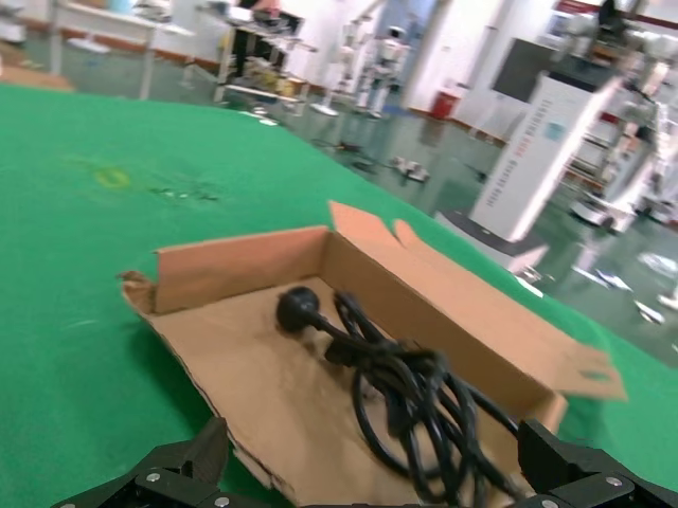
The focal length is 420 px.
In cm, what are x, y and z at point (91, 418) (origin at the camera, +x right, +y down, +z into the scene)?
(-13.6, 8.8, 22.3)

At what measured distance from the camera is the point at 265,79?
449.1cm

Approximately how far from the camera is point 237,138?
0.728 m

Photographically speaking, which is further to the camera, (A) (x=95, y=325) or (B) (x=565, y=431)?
(B) (x=565, y=431)

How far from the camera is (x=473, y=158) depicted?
228.80 inches

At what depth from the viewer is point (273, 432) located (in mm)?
253

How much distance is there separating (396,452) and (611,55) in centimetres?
253.3

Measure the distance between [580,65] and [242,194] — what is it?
224.9cm

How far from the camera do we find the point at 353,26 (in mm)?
5294

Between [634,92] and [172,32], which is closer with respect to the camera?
[634,92]

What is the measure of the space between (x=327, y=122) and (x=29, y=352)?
4.954 m

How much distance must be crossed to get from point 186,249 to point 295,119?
14.750 ft

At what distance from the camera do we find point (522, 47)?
19.986 ft

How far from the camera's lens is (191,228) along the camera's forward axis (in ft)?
1.398

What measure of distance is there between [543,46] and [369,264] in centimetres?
692.3

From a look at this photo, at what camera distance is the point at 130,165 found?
0.499 metres

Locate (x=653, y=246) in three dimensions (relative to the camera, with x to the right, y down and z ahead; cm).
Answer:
(366.1, -12.1, 481.9)

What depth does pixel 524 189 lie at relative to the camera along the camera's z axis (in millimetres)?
2241

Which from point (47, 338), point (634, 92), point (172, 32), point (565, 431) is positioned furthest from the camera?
point (172, 32)

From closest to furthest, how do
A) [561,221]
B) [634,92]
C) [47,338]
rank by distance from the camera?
[47,338], [634,92], [561,221]

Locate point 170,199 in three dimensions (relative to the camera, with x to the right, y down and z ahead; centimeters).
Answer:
(-19.1, -6.4, 46.1)

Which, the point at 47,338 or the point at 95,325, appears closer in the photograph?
the point at 47,338

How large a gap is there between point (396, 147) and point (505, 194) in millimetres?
2757
